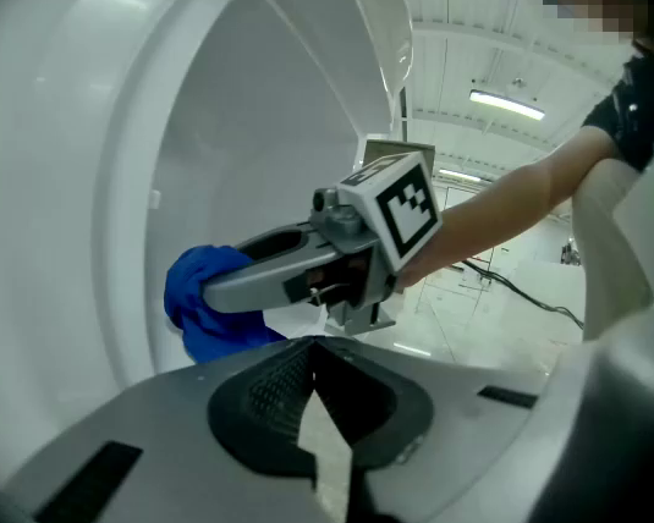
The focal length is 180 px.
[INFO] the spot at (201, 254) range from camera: 11.4 cm
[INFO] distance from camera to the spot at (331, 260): 12.2 cm
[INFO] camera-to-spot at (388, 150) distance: 84.1 cm
